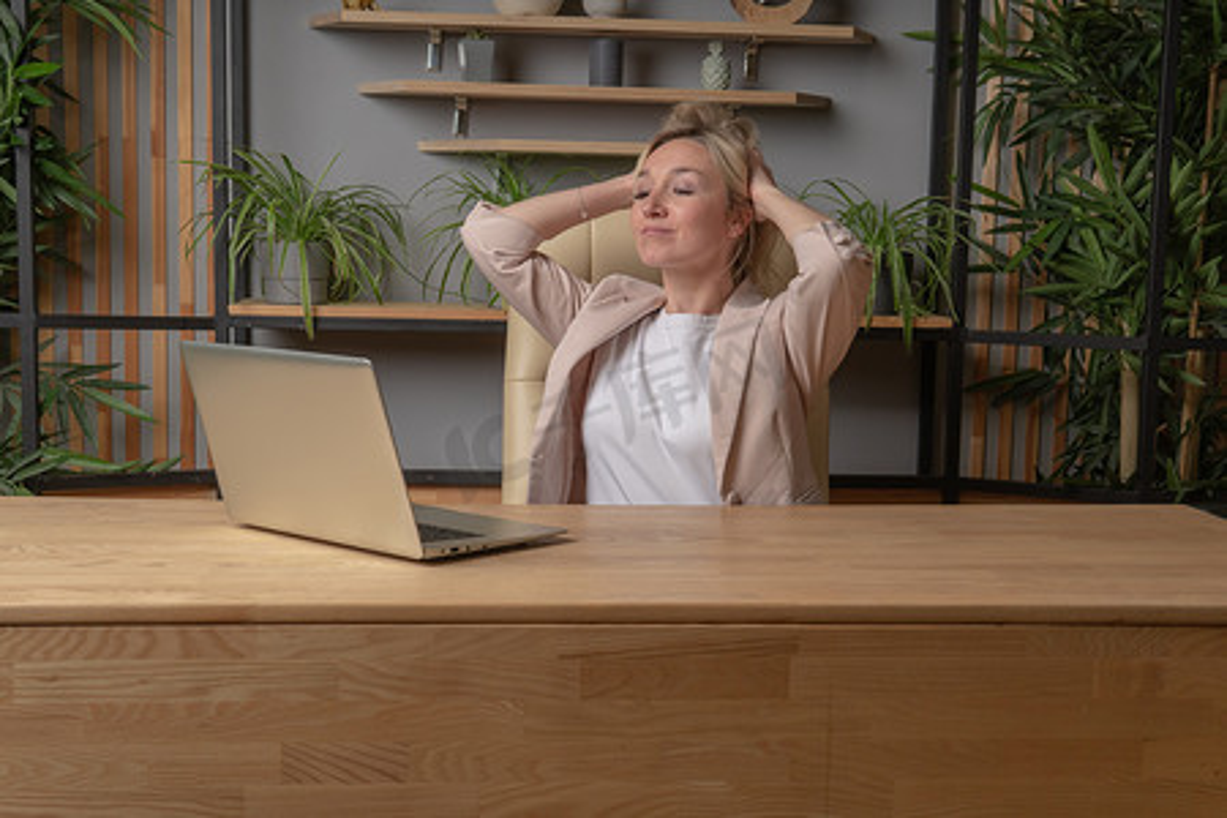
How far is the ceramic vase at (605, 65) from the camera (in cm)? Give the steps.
Edge pixels: (605, 38), (605, 86)
True size ~ 13.6 cm
Size in pixels = 86 - 38 = 48 px
Focal length ~ 1330 px
Distance from the camera = focal length * true size / size in pixels = 1330 * 13.6 / 48 = 376.8 cm
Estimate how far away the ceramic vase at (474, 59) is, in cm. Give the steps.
Edge pixels: (476, 36), (476, 81)
True size ~ 12.4 cm
Size in pixels = 81 - 36 = 45 px
Distance from the camera = focal length * true size / size in pixels = 1330 * 12.4 / 45 = 366.5 cm
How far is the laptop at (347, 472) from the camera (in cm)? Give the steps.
Edge pixels: (210, 460), (563, 530)
True size ~ 36.5 cm
Size in pixels = sqrt((563 - 210)**2 + (530 - 460)**2) = 360 px
Distance from the camera = focal length * true size / size in pixels = 1330 * 36.5 / 360 = 134.8 cm
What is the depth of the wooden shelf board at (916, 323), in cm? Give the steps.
Edge pixels: (864, 323), (952, 323)
True size ~ 23.0 cm
Size in pixels = 952 - 864 = 88 px
Distance from the camera = focal length * true size / size in pixels = 1330 * 23.0 / 88 = 347.6 cm
